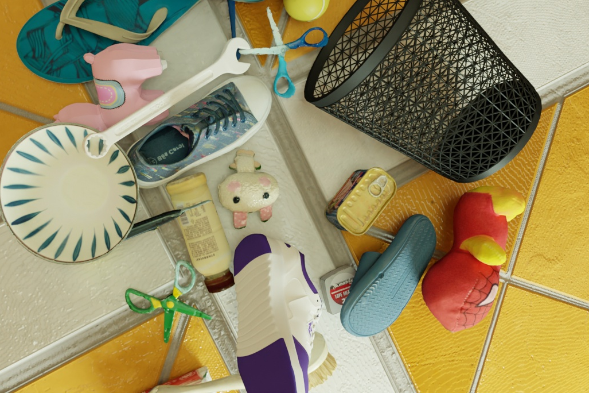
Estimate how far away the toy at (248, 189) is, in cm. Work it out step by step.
Edge pixels: (241, 149), (241, 229)
True size parallel to the image plane ≈ 11.2 cm
Size in the image = 229 − 149 = 80 px
Focal length ≈ 530 px
Distance from the camera = focal length × true size / size in the image = 530 × 11.2 / 80 = 74.2 cm
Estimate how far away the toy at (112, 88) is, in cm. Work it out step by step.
Edge pixels: (54, 119), (159, 55)
True size parallel to the image plane ≈ 16.0 cm
Size in the image = √((159 − 54)² + (119 − 55)²) = 123 px
Distance from the camera = focal length × true size / size in the image = 530 × 16.0 / 123 = 68.9 cm
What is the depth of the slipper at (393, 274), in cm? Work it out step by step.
Edge pixels: (418, 214), (355, 336)
True size parallel to the image plane ≈ 20.0 cm
Size in the image = √((418 − 355)² + (336 − 214)²) = 137 px
Distance from the camera = focal length × true size / size in the image = 530 × 20.0 / 137 = 77.4 cm
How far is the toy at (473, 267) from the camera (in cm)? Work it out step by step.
Edge pixels: (508, 188), (445, 328)
True size parallel to the image plane ≈ 22.1 cm
Size in the image = √((508 − 445)² + (328 − 188)²) = 154 px
Distance from the camera = focal length × true size / size in the image = 530 × 22.1 / 154 = 76.1 cm
